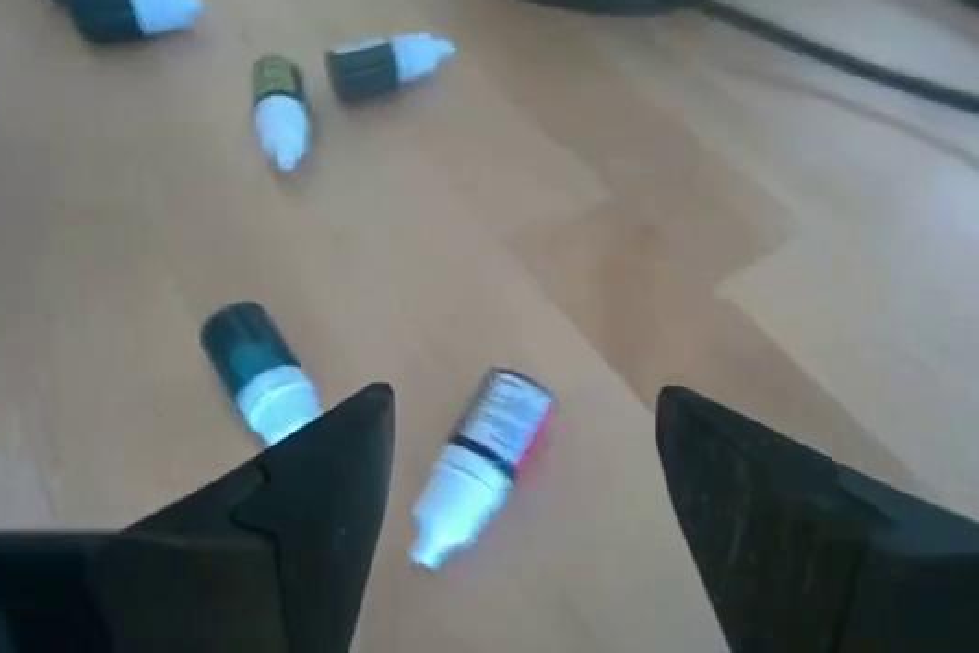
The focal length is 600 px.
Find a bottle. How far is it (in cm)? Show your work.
Pixel: (504, 421)
Opposite edges: (425, 566), (526, 378)
Size in pixels = √((526 − 425)² + (566 − 378)²) = 213 px
Physical size ≈ 4.9 cm
Distance from the camera = focal length × physical size ÷ size in pixels = 600 × 4.9 ÷ 213 = 13.8 cm
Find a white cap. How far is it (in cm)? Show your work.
Pixel: (283, 120)
Opposite edges: (259, 140), (308, 123)
Size in pixels = √((308 − 259)² + (140 − 123)²) = 52 px
Physical size ≈ 1.7 cm
Distance from the camera = focal length × physical size ÷ size in pixels = 600 × 1.7 ÷ 52 = 19.6 cm
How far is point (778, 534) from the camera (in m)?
0.070
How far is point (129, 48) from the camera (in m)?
0.244
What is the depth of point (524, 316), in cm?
17.9
